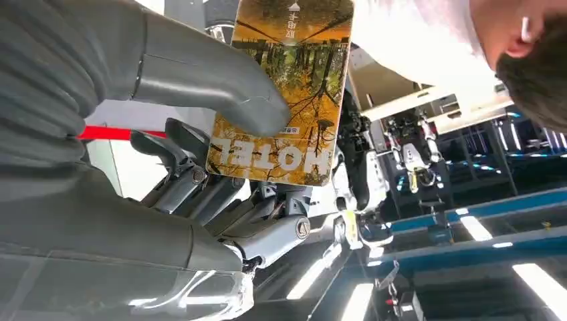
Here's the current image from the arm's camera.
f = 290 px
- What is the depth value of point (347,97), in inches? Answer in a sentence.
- Measured from the camera, point (347,97) is 82.6 inches away.
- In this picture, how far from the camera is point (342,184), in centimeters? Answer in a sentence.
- The distance from the camera to point (342,184) is 178.5 centimeters.
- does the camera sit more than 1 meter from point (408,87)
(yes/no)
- yes
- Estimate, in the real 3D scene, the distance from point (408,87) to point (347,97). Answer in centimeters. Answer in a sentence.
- The distance separating point (408,87) and point (347,97) is roughly 49.9 centimeters.
